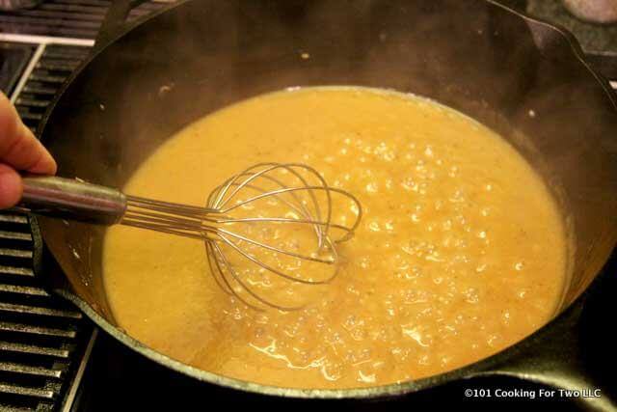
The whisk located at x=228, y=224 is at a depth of 0.567 m.
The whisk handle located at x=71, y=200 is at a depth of 0.411 m.
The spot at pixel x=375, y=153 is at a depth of 0.617 m.
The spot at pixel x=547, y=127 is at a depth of 0.605 m.
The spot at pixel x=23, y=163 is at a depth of 0.406 m.
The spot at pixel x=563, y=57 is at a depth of 0.557 m.
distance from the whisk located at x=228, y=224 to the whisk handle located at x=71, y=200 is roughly 0.168 m
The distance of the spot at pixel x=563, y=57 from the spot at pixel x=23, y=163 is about 0.334 m.
